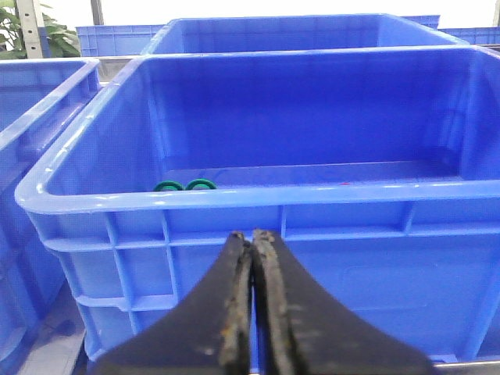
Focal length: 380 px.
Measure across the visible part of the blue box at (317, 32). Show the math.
Physical span ≈ 42.1 cm
Edge pixels: (154, 37), (431, 29)
Span in the image = √((431 − 154)² + (37 − 29)²) = 277 px
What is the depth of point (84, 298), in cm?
23.5
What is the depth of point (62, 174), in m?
0.236
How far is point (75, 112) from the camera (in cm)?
37.1
